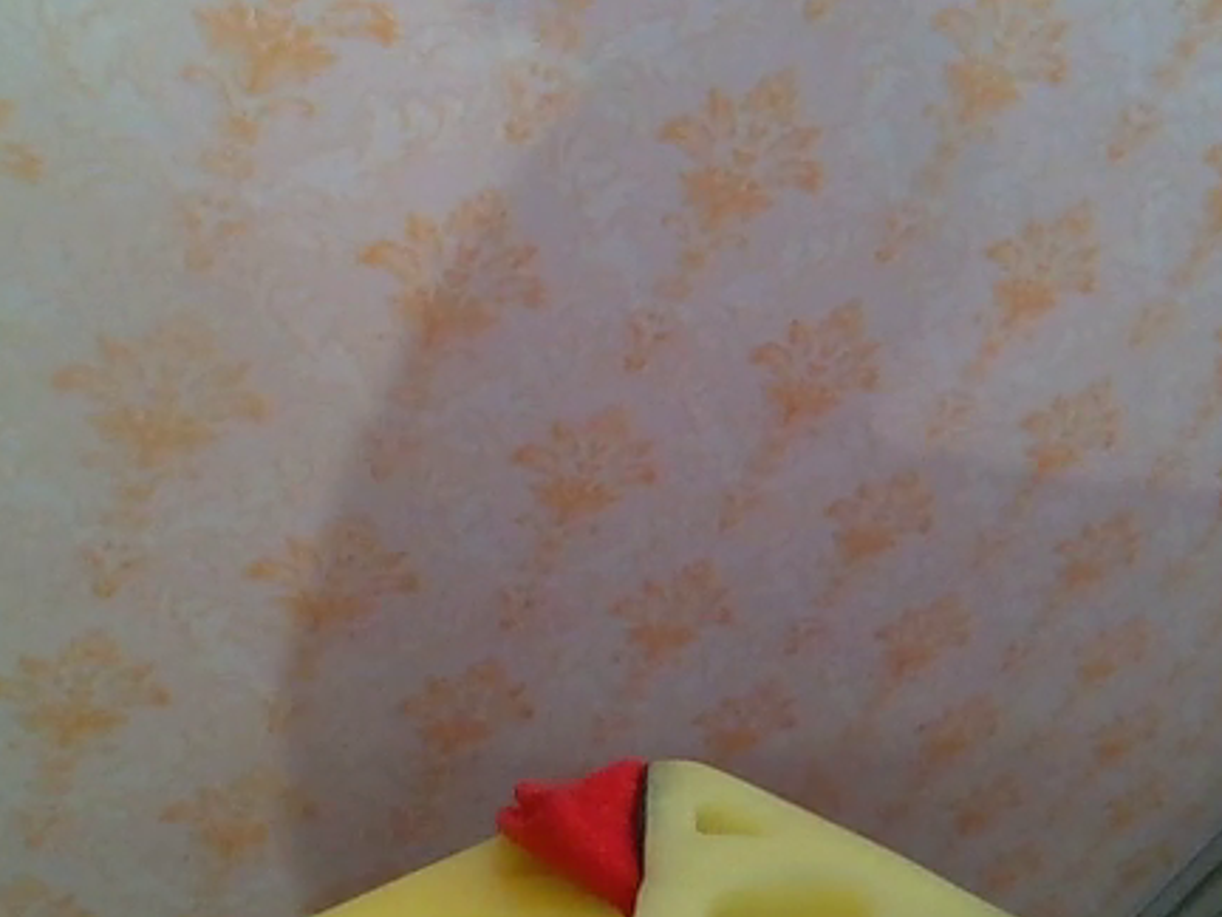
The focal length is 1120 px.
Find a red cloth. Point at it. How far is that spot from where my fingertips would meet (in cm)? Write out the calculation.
Where the fingertips would meet: pixel (631, 830), depth ≈ 9.4 cm
Red cloth: pixel (578, 825), depth ≈ 8.1 cm
Forward = object depth − fingertip depth = 8.1 − 9.4 = -1.3 cm
Right of the fingertips ≈ -0.4 cm
Down from the fingertips ≈ -0.5 cm
Straight-line distance = √(forward² + right² + down²) = √((-1.3)² + (-0.4)² + (-0.5)²) = 1.4 cm
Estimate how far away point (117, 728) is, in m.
0.388
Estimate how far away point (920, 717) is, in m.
0.567
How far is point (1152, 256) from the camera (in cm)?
43.2
